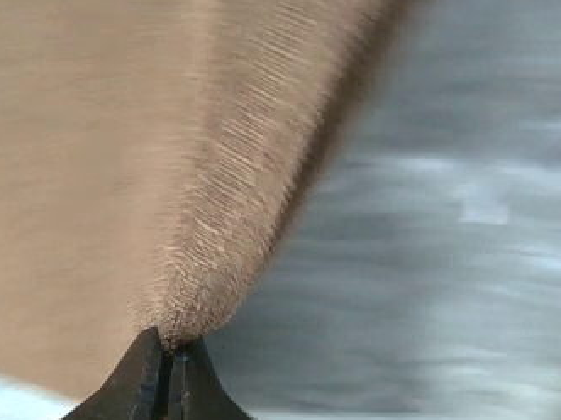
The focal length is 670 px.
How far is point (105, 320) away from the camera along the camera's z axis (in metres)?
0.246

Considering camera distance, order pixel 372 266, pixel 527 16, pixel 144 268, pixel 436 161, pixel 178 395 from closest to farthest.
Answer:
pixel 178 395 → pixel 527 16 → pixel 436 161 → pixel 372 266 → pixel 144 268

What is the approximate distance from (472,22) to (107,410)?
4.74 inches

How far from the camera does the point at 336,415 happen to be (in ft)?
0.796

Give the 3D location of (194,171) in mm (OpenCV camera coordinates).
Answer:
(-26, -11, 201)

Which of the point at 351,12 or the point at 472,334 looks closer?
the point at 351,12

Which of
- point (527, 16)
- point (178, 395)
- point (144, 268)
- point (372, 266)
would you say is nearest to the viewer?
point (178, 395)

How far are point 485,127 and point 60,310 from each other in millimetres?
167

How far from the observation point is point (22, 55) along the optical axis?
0.641 feet

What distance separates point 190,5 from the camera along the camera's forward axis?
0.175 meters

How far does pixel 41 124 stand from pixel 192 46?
60mm

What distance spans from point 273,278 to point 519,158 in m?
0.082

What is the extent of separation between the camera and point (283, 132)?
0.185 meters

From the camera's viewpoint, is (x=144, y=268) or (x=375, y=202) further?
(x=144, y=268)

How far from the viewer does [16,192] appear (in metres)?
0.224

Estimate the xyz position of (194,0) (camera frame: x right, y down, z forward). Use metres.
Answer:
(-0.023, -0.053, 0.174)

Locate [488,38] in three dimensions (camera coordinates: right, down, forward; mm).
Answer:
(47, -39, 162)

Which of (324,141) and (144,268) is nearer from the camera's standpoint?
(324,141)

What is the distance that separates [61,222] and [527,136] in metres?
0.147

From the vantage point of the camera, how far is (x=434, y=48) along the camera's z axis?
167 mm

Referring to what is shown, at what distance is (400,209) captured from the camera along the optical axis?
192mm

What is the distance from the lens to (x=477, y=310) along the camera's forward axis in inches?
7.99

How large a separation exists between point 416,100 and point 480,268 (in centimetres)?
5.3
